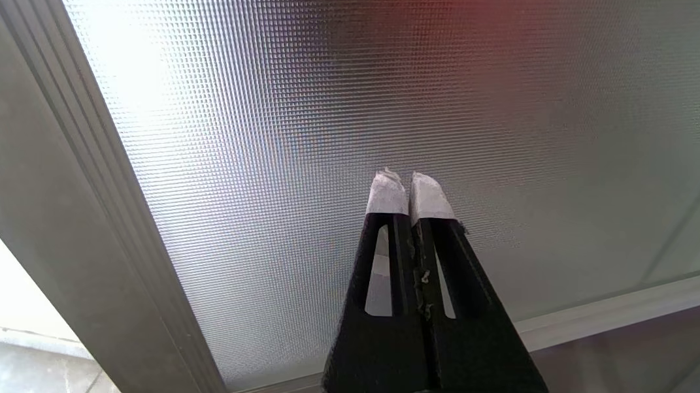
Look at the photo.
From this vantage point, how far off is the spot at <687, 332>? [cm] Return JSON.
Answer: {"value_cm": 43.2}
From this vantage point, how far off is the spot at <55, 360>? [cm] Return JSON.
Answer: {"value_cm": 123.6}
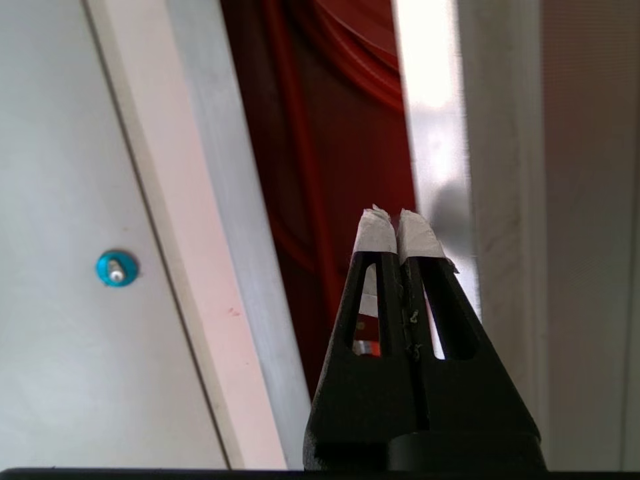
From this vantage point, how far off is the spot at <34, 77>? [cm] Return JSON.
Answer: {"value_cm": 51.6}
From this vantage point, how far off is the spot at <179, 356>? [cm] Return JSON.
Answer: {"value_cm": 61.3}
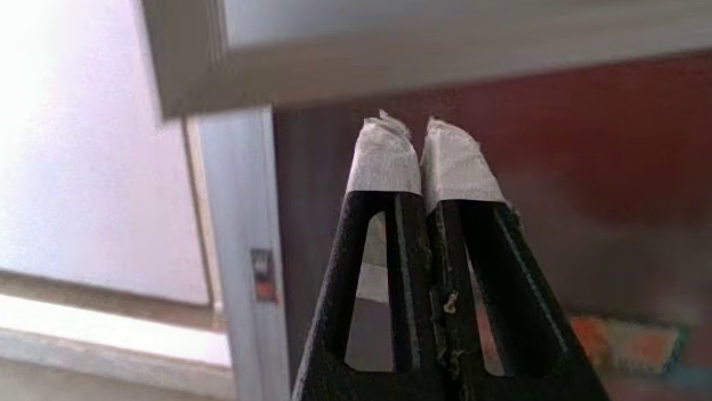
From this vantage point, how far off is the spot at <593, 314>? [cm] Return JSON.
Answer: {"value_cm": 75.2}
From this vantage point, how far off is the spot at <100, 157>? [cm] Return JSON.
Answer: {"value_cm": 103.1}
